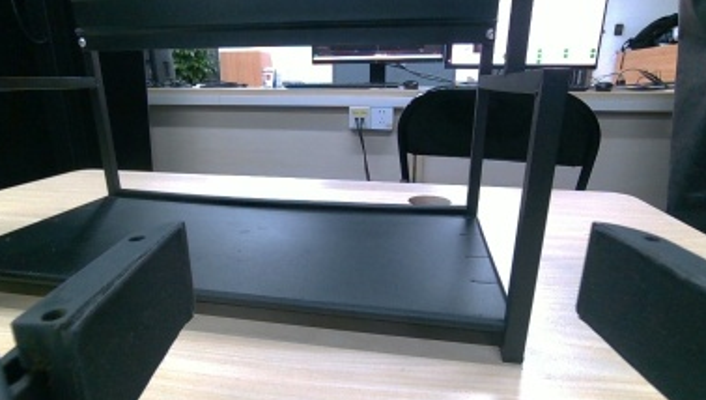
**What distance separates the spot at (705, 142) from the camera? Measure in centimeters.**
112 cm

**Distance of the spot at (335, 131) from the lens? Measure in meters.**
1.63 m

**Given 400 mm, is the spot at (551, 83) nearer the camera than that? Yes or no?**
yes

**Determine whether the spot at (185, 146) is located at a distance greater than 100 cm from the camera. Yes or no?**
yes

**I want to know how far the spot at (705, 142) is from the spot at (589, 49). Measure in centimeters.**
69 cm

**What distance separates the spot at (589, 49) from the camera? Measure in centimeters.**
164 cm

